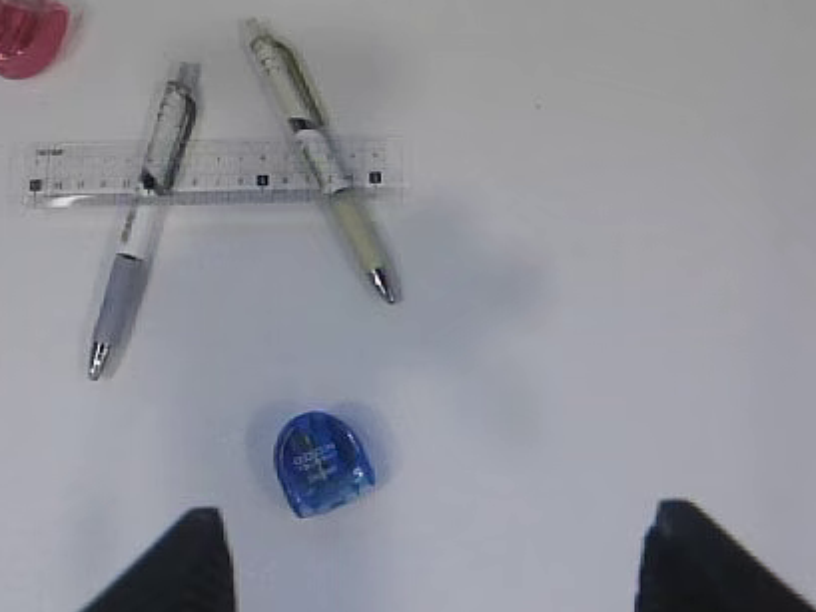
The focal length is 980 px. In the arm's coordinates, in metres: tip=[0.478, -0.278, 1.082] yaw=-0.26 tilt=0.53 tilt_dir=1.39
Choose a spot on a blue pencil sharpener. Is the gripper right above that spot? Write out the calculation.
Blue pencil sharpener: pixel (322, 463)
Spot straight below the gripper: (447, 459)
Offset right in the picture ≈ -0.051 m
Offset up in the picture ≈ -0.001 m
Picture right, in the arm's axes = (cos(yaw), sin(yaw)) = (cos(-0.26), sin(-0.26)) = (0.966, -0.257)
Picture up, in the arm's axes = (-sin(yaw), cos(yaw)) = (0.257, 0.966)
Move = offset right · picture right + offset up · picture up = -0.051 · (0.966, -0.257) + (-0.001) · (0.257, 0.966) = (-0.050, 0.012) m
Target = tip + move = (0.478, -0.278) + (-0.050, 0.012) = (0.428, -0.266) m
Length of the move = √((-0.050)² + 0.012²) = 0.051 m
Lined up (within 0.02 m)? 0.051 ≥ 0.02, so no
